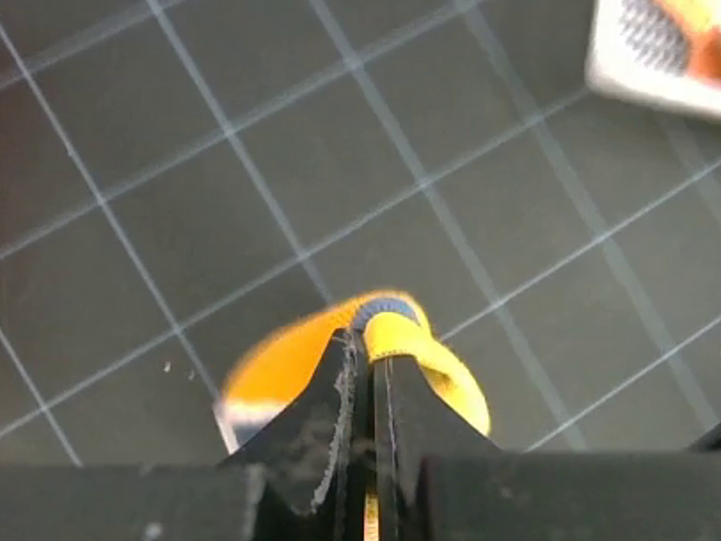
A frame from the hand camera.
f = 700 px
1. depth of point (x=173, y=132)
I need it in centimetres.
51.7 cm
2. How far off is point (x=34, y=517) from point (x=435, y=121) in centimetres?
52.9 cm
3. How far is point (x=464, y=135) located from point (x=681, y=470) in centimetres?
52.7 cm
4. In this picture, how far from the camera is point (x=34, y=517) in centimetres?
3.3 cm
5. Depth estimate for point (x=592, y=334), please. I need it in centimetres.
54.6 cm
6. How far is it from point (x=592, y=334) over to point (x=173, y=132) in centimetres?
35.7 cm
